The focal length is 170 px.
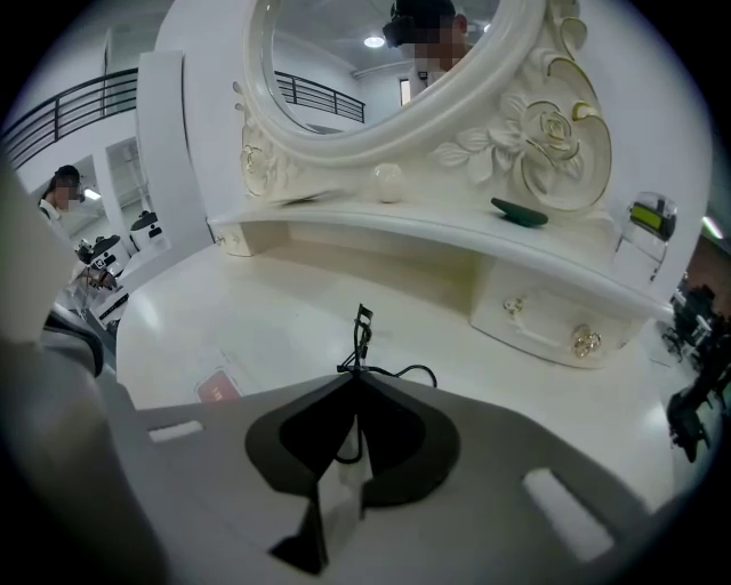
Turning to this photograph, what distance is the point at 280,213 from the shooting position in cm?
19.8

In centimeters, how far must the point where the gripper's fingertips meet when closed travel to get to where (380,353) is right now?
3.3

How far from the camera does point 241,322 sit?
0.541 ft

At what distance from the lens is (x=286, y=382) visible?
0.372 feet

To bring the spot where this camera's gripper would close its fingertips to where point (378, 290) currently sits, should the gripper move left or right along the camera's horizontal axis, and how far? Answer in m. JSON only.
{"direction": "right", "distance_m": 0.027}

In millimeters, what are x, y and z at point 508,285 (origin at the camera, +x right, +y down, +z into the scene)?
(107, -2, 103)

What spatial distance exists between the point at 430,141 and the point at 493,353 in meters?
0.229

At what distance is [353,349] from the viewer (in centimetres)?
13.7

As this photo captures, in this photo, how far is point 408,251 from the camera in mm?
248

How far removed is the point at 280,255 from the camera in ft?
0.993

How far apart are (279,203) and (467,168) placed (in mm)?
251

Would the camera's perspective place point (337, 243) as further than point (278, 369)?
Yes

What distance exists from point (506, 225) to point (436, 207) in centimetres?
6.7

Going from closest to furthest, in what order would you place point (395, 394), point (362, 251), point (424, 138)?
point (395, 394), point (424, 138), point (362, 251)

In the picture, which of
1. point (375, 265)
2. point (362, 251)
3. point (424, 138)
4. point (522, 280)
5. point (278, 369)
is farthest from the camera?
point (362, 251)

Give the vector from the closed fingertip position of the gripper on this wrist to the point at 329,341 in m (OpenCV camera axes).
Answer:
(-0.021, -0.007, 0.038)

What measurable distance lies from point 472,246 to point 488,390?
101 millimetres

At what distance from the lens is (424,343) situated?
0.447ft

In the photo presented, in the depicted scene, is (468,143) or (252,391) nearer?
(252,391)

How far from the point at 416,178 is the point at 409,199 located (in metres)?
0.053

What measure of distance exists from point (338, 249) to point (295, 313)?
0.160 m

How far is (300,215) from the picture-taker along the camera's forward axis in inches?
7.16

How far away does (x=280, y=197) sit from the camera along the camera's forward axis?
32.6 centimetres

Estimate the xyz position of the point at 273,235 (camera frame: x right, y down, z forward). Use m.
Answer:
(-0.190, -0.112, 0.339)

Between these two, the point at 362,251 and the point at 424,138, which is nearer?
the point at 424,138

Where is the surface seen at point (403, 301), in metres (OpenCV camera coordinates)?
(0.045, 0.014, 0.182)

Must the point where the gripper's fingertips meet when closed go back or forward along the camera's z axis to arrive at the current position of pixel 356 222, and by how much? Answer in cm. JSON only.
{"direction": "forward", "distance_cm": 3.7}
